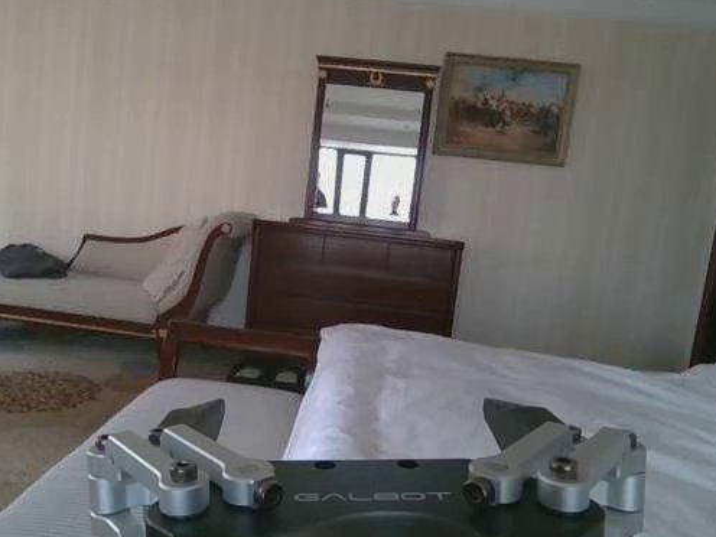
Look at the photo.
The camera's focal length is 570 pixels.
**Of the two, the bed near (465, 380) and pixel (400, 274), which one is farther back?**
pixel (400, 274)

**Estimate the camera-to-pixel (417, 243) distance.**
10.3 feet

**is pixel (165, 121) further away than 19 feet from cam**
no

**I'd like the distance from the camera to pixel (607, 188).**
11.6 feet

